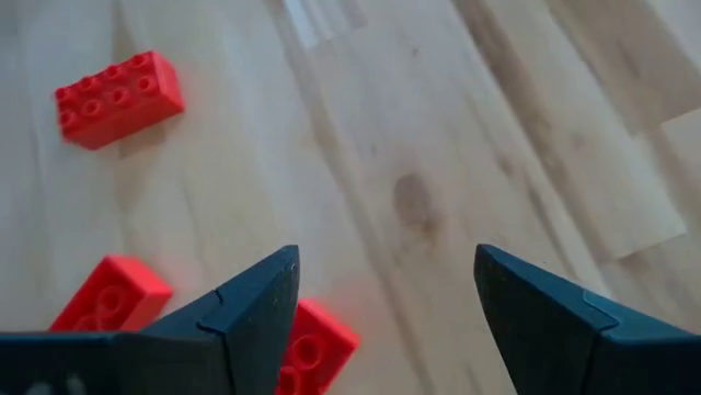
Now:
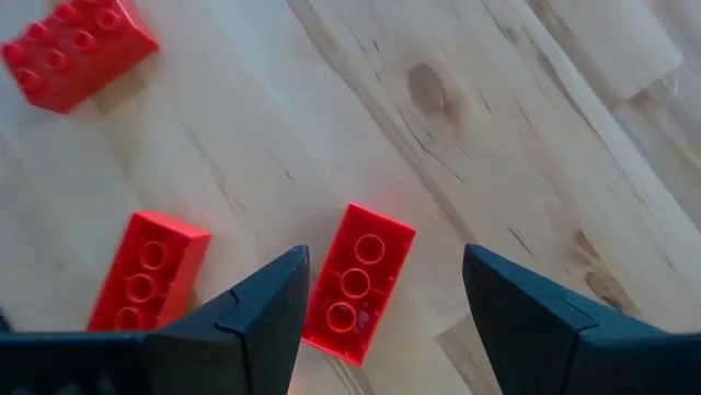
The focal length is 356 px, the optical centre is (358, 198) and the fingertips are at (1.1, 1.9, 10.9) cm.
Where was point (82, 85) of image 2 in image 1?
[112, 130]
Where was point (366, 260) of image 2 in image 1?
[301, 362]
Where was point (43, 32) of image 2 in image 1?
[92, 84]
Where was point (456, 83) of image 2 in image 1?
[440, 203]
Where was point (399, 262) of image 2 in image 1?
[333, 374]
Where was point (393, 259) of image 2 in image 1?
[327, 369]
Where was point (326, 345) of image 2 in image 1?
out of view
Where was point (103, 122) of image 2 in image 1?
[119, 164]
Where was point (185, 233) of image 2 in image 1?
[144, 286]
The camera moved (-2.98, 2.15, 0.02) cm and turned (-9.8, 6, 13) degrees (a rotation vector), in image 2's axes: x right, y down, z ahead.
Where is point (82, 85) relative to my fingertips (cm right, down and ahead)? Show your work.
Same point in image 1: (112, 130)
Lens distortion: small
With the camera's turn undone = (112, 130) rotated by (9.8, -6, -13) degrees = (24, 126)
Disparity in x = 24 - 82 = -58 px
Pixels from centre = 24 - 358 = -334 px
Depth = (focal length · move right - pixels from centre · move ahead) / disparity = (356 · (-2.98) - (-334) · 0.02) / (-58) = (-1060.88 - (-6.68)) / (-58) = -1054.2 / (-58) = 18.2 cm
Right of the camera ≈ -14.3 cm
Down from the camera ≈ -5.8 cm
Offset = (right, down, depth) - fingertips = (-14.3, -5.8, 18.2) - (1.1, 1.9, 10.9) = (-15.4, -7.7, 7.3) cm
Between the fingers? no
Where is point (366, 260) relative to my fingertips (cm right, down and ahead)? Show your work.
Same point in image 1: (301, 362)
Lens distortion: small
With the camera's turn undone = (301, 362) rotated by (9.8, -6, -13) degrees = (297, 307)
Disparity in x = 297 - 366 = -69 px
Pixels from centre = 297 - 358 = -61 px
Depth = (focal length · move right - pixels from centre · move ahead) / disparity = (356 · (-2.98) - (-61) · 0.02) / (-69) = (-1060.88 - (-1.22)) / (-69) = -1059.66 / (-69) = 15.4 cm
Right of the camera = (x - centre x) · depth / focal length = (366 - 358) · 15.4 / 356 = 0.3 cm
Down from the camera = (y - centre y) · depth / focal length = (260 - 198) · 15.4 / 356 = 2.7 cm
Offset = (right, down, depth) - fingertips = (0.3, 2.7, 15.4) - (1.1, 1.9, 10.9) = (-0.8, 0.8, 4.5) cm
Between the fingers? no
